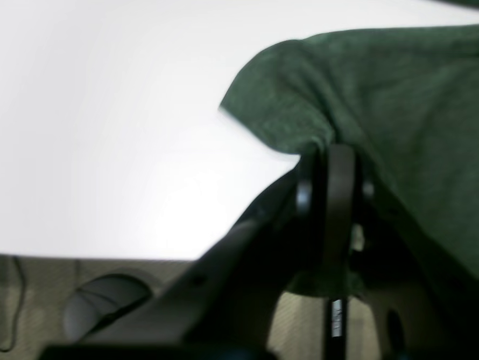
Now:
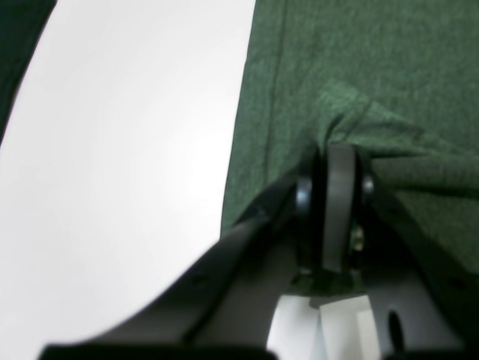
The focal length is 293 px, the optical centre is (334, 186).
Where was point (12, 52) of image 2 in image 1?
out of view
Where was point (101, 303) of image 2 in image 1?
out of view
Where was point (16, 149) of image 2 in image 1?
out of view
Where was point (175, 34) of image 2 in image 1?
out of view
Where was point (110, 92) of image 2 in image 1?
out of view
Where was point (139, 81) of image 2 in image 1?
out of view
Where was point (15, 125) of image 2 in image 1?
out of view
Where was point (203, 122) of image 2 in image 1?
out of view
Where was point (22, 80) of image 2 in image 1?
out of view
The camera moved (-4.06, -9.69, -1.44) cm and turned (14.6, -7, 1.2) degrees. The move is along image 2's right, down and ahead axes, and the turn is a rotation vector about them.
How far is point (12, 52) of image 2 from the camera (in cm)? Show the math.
Same point in image 1: out of view, so can't triangulate
Estimated depth ≈ 17.2 cm
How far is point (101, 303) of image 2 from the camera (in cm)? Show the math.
Same point in image 1: out of view, so can't triangulate
Estimated depth ≈ 13.8 cm
